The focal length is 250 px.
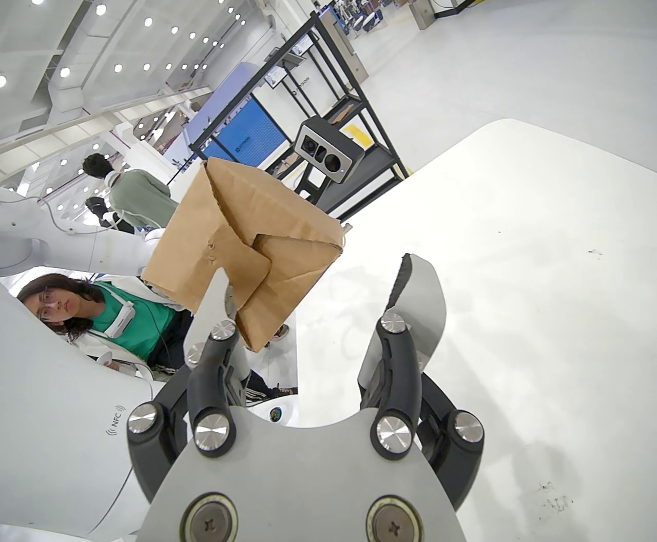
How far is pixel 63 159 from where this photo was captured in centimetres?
410.3

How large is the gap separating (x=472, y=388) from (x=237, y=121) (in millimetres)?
3013

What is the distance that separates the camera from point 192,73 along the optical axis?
4835 mm

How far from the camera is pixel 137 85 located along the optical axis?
459.9cm

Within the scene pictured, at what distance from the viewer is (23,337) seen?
11.31 inches

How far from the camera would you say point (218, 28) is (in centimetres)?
452.0

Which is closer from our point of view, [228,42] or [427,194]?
[427,194]

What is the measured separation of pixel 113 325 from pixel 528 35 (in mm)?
3481

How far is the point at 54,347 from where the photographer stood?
314 mm

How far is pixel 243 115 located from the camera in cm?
256.7

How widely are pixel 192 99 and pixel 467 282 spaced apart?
6.255m

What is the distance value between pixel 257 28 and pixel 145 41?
2.080m

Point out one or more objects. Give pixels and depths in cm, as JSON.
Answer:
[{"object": "bare counter", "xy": [514, 231], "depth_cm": 34.1}, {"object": "carton", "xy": [247, 237], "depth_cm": 12.0}]

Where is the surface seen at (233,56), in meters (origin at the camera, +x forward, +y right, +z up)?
(4.764, -1.447, 4.410)

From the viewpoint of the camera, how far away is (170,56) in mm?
4565

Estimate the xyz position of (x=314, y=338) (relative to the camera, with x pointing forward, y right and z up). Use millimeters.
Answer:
(496, 13, -134)

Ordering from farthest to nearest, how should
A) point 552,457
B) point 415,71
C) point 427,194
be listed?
point 415,71 → point 427,194 → point 552,457

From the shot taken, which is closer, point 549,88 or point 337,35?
point 549,88
